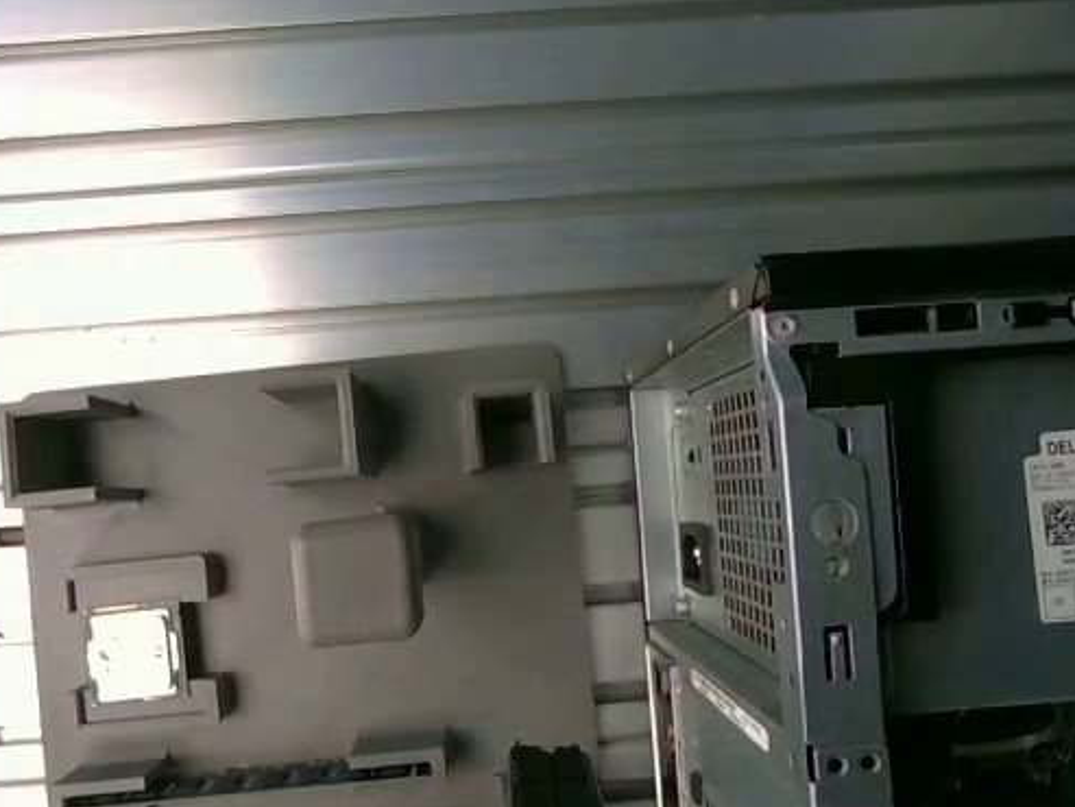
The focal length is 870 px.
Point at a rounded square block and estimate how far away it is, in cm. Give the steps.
Pixel: (358, 574)
Edge pixels: (296, 585), (422, 573)
Size in the image = √((422 - 296)² + (585 - 573)²) = 127 px
True size ≈ 3.0 cm
Depth = focal length · true size / size in the image = 870 · 3.0 / 127 = 20.6 cm
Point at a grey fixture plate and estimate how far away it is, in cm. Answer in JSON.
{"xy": [232, 502], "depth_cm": 34.2}
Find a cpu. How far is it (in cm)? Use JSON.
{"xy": [131, 651], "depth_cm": 32.7}
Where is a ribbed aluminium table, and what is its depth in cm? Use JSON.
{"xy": [450, 142], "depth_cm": 35.6}
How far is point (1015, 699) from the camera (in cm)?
19.1
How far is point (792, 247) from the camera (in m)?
0.355
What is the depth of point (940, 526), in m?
0.190
